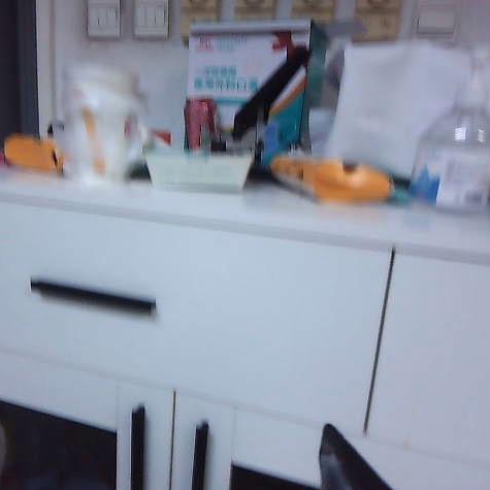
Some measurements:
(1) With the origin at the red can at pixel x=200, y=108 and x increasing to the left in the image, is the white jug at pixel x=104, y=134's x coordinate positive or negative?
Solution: positive
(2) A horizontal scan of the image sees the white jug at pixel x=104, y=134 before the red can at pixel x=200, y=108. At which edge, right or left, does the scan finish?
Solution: right
